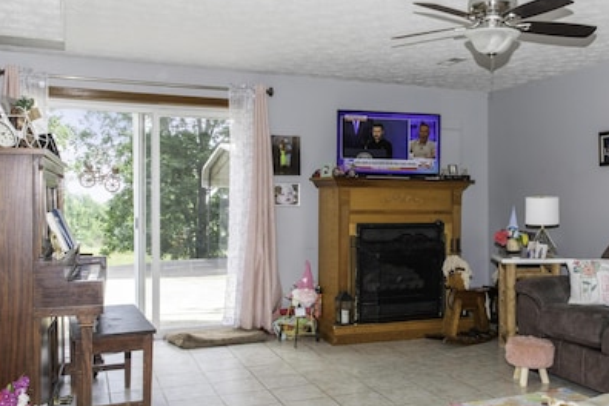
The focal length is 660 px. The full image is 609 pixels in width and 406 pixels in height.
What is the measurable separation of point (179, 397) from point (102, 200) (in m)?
2.35

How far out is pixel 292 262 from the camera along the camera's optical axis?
637cm

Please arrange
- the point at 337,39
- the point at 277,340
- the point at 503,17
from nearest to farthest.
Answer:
the point at 503,17
the point at 337,39
the point at 277,340

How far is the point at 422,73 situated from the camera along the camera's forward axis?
606 cm

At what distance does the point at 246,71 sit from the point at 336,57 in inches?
42.6

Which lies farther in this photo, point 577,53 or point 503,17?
point 577,53

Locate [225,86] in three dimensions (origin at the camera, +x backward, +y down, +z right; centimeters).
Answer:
(-618, -105, -71)

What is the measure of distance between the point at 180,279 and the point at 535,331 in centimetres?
327

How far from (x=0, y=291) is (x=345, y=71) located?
371cm

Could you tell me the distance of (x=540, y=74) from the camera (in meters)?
5.89

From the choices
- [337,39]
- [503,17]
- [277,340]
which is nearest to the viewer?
[503,17]

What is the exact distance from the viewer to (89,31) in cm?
488

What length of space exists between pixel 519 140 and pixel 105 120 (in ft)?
12.8

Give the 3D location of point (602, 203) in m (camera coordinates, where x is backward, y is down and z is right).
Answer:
(-5.42, 0.00, 2.54)

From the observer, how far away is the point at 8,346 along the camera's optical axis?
10.6 ft

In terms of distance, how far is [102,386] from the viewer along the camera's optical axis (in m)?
4.60

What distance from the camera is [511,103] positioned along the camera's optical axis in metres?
6.64

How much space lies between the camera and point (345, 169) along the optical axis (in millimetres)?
6211

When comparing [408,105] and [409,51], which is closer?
[409,51]

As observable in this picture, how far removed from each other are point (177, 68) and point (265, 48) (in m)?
1.17

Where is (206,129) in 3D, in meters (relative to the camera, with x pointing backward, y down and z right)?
(-6.31, -0.67, -0.89)

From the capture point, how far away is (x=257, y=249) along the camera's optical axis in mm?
6067

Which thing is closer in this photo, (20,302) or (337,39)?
(20,302)
